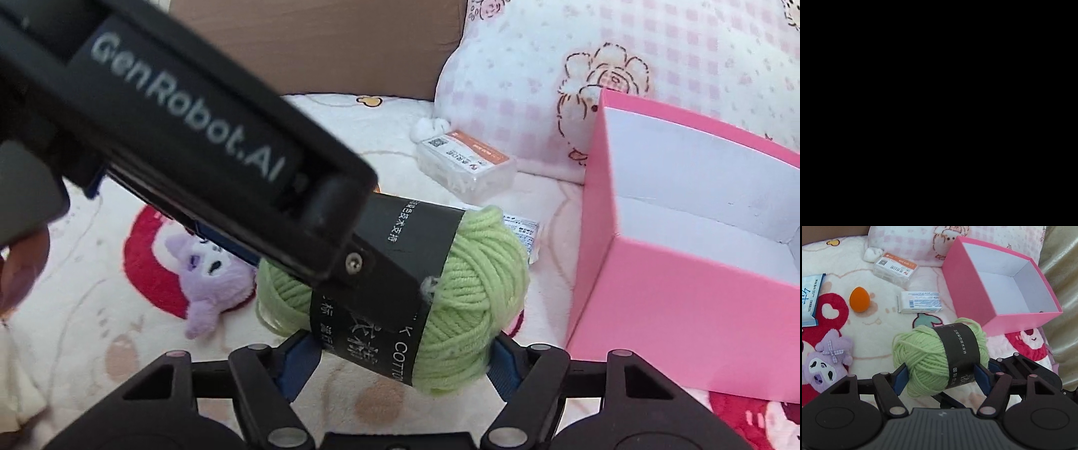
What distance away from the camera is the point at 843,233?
270 millimetres

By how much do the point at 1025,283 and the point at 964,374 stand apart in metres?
0.439

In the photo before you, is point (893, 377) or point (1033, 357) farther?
point (1033, 357)

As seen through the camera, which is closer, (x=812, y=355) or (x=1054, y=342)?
(x=812, y=355)

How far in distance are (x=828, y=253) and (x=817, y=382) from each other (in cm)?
29.7

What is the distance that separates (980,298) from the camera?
246 mm

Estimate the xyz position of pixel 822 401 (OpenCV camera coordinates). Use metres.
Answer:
(-0.059, 0.033, 0.056)

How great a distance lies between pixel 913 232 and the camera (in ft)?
0.903

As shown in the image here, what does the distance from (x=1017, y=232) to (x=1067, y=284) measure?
40.6 centimetres

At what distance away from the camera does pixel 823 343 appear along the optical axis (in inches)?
7.37

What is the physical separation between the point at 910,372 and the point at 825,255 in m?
0.355

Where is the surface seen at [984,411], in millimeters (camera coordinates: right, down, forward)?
(19, 33, 60)

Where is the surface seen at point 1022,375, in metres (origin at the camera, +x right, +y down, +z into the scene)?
(0.100, 0.047, 0.165)

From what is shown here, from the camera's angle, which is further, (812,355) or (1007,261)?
(1007,261)

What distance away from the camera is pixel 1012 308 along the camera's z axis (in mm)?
406

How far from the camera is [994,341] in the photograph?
338mm

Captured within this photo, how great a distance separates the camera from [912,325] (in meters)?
0.285

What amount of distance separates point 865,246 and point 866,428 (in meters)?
0.391

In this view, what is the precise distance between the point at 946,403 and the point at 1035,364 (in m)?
0.121

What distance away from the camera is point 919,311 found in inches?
11.49

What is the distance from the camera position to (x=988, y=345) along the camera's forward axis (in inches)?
12.90

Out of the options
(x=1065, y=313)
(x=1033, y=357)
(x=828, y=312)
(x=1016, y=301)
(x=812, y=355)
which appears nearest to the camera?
(x=812, y=355)

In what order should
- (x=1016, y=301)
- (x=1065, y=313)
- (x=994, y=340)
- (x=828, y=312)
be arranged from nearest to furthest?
(x=828, y=312) → (x=994, y=340) → (x=1016, y=301) → (x=1065, y=313)
